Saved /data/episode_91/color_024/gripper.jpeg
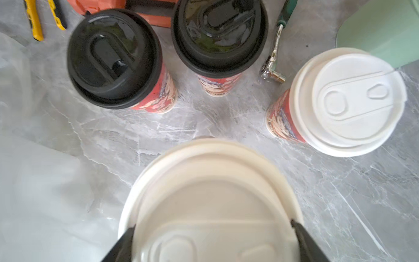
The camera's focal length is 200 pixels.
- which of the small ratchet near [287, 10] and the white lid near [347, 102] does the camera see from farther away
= small ratchet
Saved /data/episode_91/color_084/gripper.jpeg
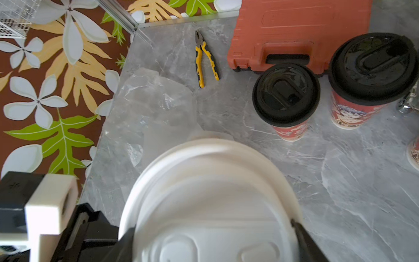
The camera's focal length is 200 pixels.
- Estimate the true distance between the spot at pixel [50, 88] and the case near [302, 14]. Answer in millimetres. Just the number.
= 677
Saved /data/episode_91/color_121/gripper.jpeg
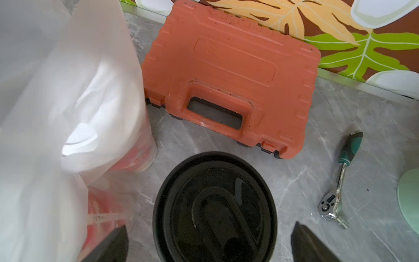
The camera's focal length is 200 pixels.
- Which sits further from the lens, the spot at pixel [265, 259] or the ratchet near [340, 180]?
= ratchet near [340, 180]
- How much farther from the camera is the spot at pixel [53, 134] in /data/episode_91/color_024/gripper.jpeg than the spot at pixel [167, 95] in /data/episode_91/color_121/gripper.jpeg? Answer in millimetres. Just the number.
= 63
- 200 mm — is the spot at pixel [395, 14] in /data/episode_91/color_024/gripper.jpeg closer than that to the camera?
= no
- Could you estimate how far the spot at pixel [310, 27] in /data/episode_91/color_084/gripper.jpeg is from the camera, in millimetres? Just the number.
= 412
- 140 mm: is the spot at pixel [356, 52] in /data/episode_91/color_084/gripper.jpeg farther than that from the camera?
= yes
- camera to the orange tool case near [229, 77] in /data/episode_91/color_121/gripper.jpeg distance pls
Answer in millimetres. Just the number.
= 312
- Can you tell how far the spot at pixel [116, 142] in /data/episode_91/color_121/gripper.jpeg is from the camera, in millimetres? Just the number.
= 151
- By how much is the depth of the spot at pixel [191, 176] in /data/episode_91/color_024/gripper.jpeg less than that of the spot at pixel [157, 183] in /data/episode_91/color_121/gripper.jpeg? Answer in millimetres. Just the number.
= 226
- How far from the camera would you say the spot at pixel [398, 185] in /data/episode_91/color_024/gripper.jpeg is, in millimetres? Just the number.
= 340
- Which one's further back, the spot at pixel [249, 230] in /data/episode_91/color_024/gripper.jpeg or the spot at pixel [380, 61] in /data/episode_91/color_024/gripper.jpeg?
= spot at pixel [380, 61] in /data/episode_91/color_024/gripper.jpeg
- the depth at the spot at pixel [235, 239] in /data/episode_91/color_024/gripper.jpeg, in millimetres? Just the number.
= 82
